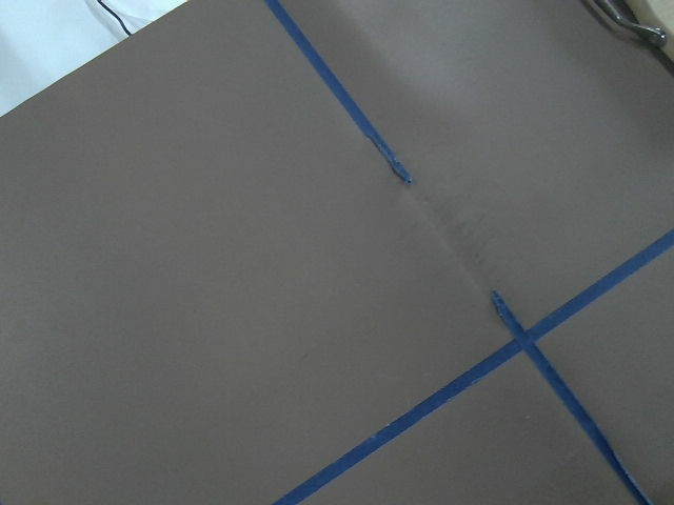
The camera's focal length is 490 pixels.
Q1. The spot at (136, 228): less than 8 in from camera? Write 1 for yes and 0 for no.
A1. 0

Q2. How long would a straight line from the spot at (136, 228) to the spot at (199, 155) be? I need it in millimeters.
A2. Best guess: 80 mm.

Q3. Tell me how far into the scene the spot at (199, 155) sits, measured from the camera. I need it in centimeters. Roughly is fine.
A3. The camera is 41 cm from the spot at (199, 155).

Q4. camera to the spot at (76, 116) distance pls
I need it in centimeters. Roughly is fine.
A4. I'd say 43 cm.

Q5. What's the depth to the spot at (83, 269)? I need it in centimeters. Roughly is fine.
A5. Somewhere near 40 cm.

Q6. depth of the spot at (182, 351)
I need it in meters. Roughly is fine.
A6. Its depth is about 0.38 m.

